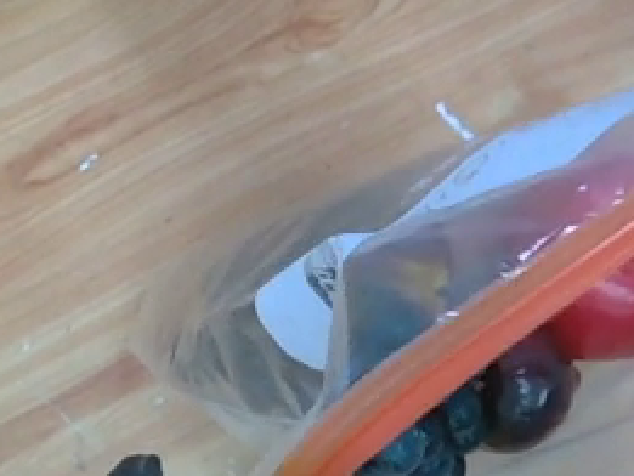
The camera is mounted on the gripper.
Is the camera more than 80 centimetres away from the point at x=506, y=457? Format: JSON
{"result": false}
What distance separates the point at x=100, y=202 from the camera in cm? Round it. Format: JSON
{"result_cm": 39}
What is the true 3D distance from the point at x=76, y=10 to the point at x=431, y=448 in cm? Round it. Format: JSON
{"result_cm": 25}
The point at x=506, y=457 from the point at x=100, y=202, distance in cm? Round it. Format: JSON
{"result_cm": 19}
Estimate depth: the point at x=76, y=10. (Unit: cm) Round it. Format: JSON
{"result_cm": 41}
